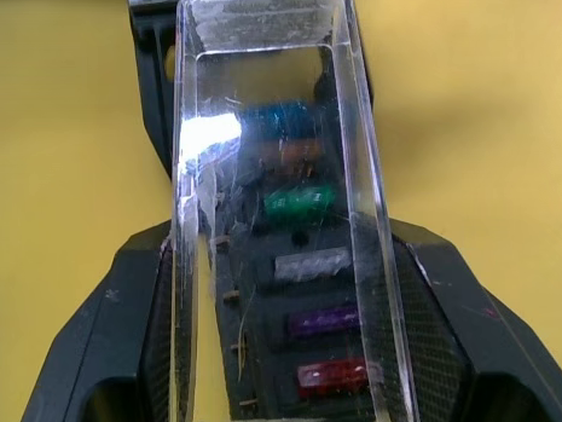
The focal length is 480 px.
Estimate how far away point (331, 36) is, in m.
0.10
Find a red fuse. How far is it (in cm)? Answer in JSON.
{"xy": [341, 376], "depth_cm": 8.2}
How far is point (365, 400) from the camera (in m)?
0.08
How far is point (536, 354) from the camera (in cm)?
6.1
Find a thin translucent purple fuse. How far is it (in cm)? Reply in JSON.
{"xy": [317, 318], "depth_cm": 7.7}
